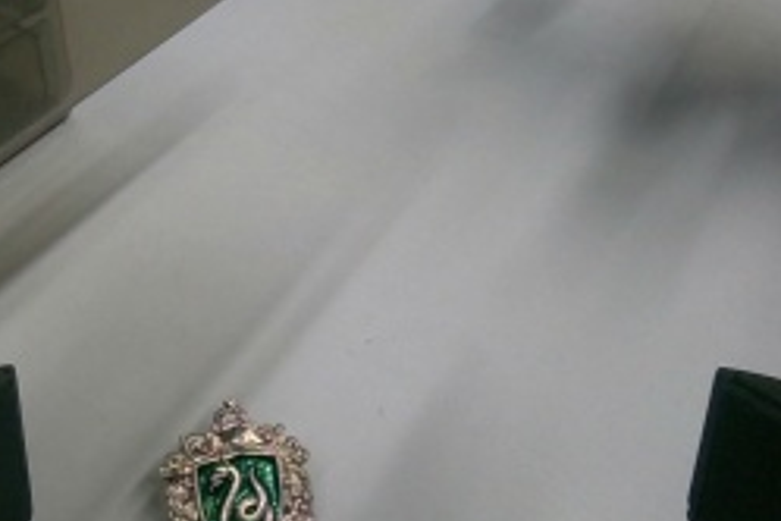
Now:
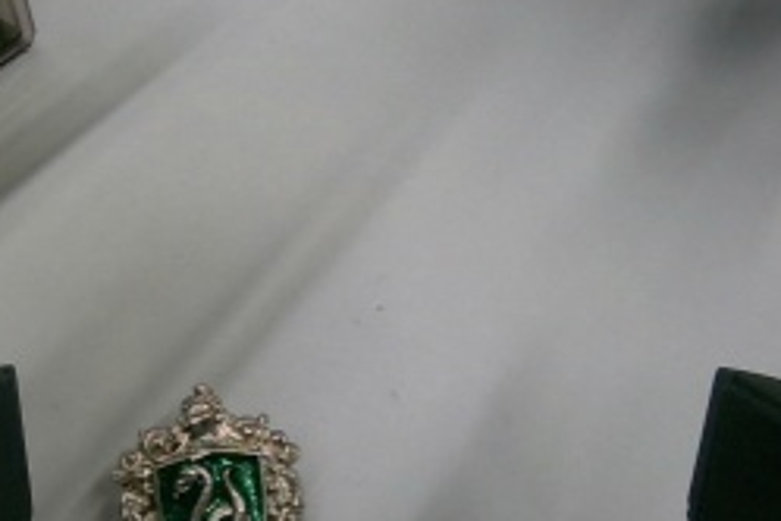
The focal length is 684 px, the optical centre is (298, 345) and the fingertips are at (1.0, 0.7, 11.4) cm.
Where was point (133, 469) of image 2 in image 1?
[176, 466]
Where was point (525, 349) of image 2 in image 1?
[486, 375]
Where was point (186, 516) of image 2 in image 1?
[219, 505]
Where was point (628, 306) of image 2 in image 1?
[569, 339]
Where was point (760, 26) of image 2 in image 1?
[672, 110]
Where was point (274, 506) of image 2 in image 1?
[289, 498]
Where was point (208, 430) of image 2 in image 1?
[236, 436]
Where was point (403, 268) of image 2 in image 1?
[386, 307]
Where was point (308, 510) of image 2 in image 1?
[316, 501]
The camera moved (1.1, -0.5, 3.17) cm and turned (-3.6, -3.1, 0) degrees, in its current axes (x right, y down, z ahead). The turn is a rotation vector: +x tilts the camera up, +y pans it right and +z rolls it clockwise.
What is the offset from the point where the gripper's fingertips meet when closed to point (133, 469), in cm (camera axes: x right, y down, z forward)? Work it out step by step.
Match in image 1: (176, 466)
Lens distortion: small
Corrected for the turn = (176, 466) rotated by (3.6, 3.1, 0) degrees = (215, 421)
Shift in x = 215 - 133 = 82 px
Pixels from centre = 215 - 298 = -83 px
Depth = (focal length * move right - pixels from centre * move ahead) / shift = (684 * 1.1 - (-83) * 3.17) / 82 = (752.4 - (-263.11)) / 82 = 1015.51 / 82 = 12.4 cm
Right of the camera = (x - centre x) * depth / focal length = (133 - 298) * 12.4 / 684 = -3.0 cm
Down from the camera = (y - centre y) * depth / focal length = (469 - 345) * 12.4 / 684 = 2.2 cm
Offset = (right, down, depth) - fingertips = (-3.0, 2.2, 12.4) - (1.0, 0.7, 11.4) = (-4.0, 1.5, 1.0) cm
Between the fingers? maybe
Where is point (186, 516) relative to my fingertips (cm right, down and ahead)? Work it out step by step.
Match in image 1: (219, 505)
Lens distortion: small
Corrected for the turn = (219, 505) rotated by (3.6, 3.1, 0) degrees = (257, 460)
Shift in x = 257 - 186 = 71 px
Pixels from centre = 257 - 298 = -41 px
Depth = (focal length * move right - pixels from centre * move ahead) / shift = (684 * 1.1 - (-41) * 3.17) / 71 = (752.4 - (-129.97)) / 71 = 882.37 / 71 = 12.4 cm
Right of the camera = (x - centre x) * depth / focal length = (186 - 298) * 12.4 / 684 = -2.0 cm
Down from the camera = (y - centre y) * depth / focal length = (516 - 345) * 12.4 / 684 = 3.1 cm
Offset = (right, down, depth) - fingertips = (-2.0, 3.1, 12.4) - (1.0, 0.7, 11.4) = (-3.0, 2.4, 1.0) cm
Between the fingers? no
